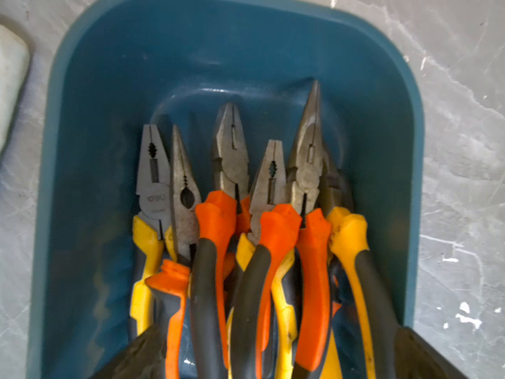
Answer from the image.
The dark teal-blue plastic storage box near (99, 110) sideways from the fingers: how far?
8.4 centimeters left
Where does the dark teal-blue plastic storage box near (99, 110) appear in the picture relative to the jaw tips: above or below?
above
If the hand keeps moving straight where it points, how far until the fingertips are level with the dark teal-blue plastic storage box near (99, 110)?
5.7 centimeters
